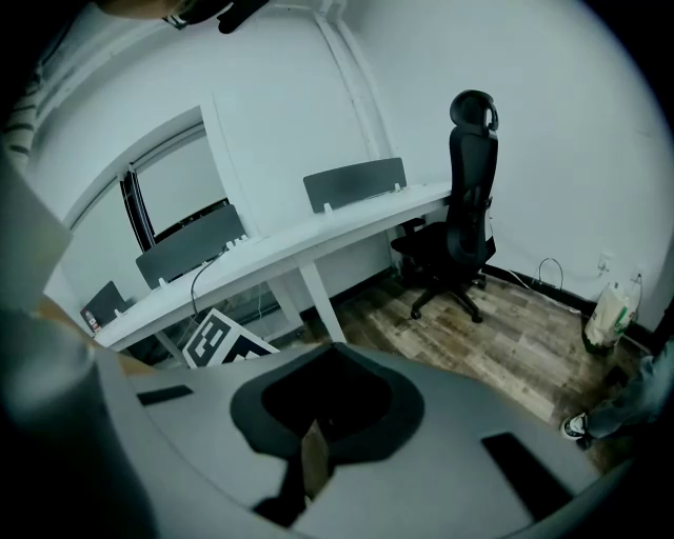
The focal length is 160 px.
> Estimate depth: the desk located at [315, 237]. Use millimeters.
428 millimeters.
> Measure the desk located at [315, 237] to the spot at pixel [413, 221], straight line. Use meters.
0.579 meters.
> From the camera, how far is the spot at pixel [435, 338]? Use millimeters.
787 millimeters.
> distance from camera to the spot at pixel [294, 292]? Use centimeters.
117.3 centimeters.
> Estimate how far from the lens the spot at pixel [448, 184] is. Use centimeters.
74.9 centimeters.
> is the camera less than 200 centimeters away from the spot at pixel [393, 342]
Yep.
